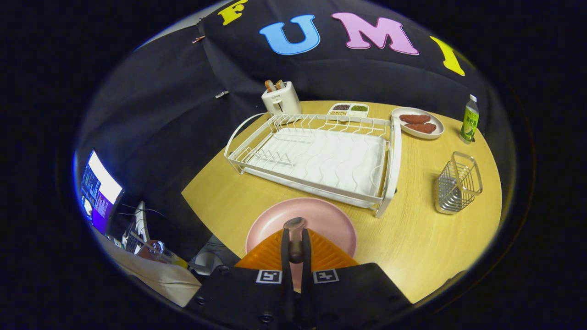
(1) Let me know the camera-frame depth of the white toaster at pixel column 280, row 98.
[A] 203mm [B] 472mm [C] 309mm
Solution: [B]
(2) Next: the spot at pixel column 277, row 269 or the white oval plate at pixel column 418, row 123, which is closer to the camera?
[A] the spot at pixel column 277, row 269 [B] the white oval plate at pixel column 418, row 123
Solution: [A]
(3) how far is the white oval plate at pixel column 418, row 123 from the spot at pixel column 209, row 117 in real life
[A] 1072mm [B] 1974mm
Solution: [A]
